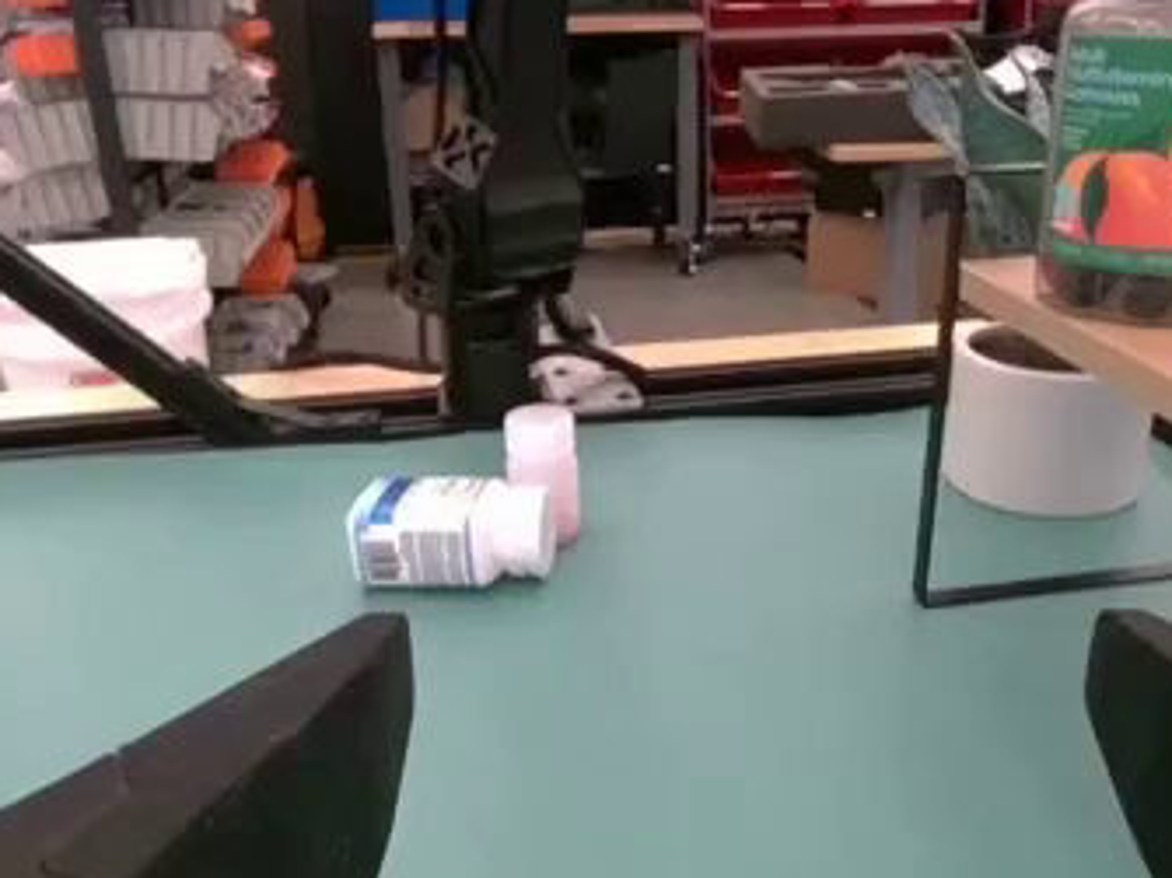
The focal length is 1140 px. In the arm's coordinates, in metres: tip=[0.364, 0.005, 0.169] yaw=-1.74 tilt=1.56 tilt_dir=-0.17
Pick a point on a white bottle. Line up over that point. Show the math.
White bottle: pixel (442, 529)
Spot straight below the gripper: below the image
Offset right in the image ≈ -0.098 m
Offset up in the image ≈ 0.336 m
Image right, in the arm's axes = (cos(yaw), sin(yaw)) = (cos(-1.74), sin(-1.74)) = (-0.168, -0.986)
Image up, in the arm's axes = (-sin(yaw), cos(yaw)) = (0.986, -0.168)
Move = offset right × image right + offset up × image up = -0.098 × (-0.168, -0.986) + 0.336 × (0.986, -0.168) = (0.348, 0.040) m
New position = tip + move = (0.364, 0.005) + (0.348, 0.040) = (0.712, 0.045) m
Length of the move = √(0.348² + 0.040²) = 0.350 m
Lined up before moving (within 0.02 m)? 0.350 ≥ 0.02, so no
